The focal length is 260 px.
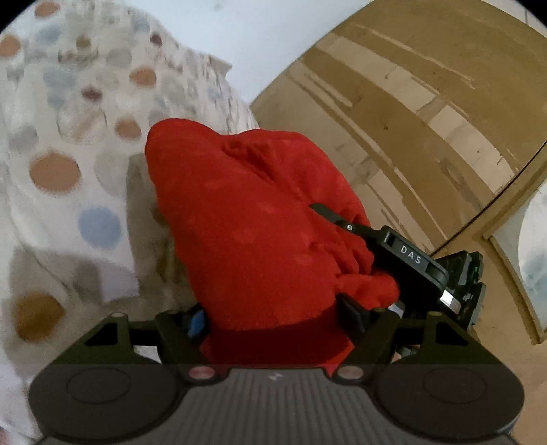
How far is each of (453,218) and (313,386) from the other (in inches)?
35.19

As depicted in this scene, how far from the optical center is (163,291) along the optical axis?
8.76 inches

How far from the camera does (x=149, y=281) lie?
216 mm

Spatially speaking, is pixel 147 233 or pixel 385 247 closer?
pixel 385 247

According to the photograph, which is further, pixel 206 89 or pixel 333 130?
pixel 333 130

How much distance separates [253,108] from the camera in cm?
144.0

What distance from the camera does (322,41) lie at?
47.19 inches

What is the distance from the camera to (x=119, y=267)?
0.196 meters

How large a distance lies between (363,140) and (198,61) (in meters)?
0.715

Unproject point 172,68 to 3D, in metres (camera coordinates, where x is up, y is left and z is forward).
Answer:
(0.376, 0.231, 0.438)

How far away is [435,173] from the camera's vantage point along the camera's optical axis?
30.17 inches

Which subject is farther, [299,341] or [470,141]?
[470,141]

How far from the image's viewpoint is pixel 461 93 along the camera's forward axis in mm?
703

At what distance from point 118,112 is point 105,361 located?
0.370m

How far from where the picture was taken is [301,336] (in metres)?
0.134

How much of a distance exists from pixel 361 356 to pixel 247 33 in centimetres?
154.9

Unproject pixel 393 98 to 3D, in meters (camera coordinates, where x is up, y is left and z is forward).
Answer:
(0.606, -0.506, 0.897)

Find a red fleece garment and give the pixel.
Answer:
(246, 212)

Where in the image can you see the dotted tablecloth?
(55, 170)

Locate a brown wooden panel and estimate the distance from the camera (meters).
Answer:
(410, 112), 0.843 meters
